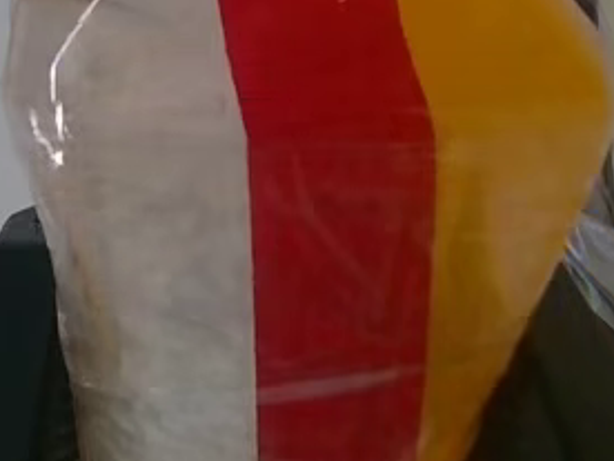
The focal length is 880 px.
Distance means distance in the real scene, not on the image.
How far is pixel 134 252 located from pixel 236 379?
1.2 centimetres

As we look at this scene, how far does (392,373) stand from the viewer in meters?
0.067

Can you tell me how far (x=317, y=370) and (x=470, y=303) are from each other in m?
0.012

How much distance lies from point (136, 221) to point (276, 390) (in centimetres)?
1.7

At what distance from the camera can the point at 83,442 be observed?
0.073 metres

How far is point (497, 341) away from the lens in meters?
0.068

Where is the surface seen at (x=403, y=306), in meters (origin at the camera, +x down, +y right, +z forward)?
(0.005, 0.007, 0.064)

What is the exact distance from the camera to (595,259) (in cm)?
46.7

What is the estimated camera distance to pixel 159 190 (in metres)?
0.059

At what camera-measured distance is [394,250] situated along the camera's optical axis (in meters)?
0.061

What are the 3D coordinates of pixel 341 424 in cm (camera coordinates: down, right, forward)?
(1.4, 0.2, 6.9)

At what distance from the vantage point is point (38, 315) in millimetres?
68

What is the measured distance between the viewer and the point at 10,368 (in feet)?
0.210

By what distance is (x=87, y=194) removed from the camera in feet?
0.197

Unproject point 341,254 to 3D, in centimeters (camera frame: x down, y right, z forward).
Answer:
(0.2, 0.2, 6.1)
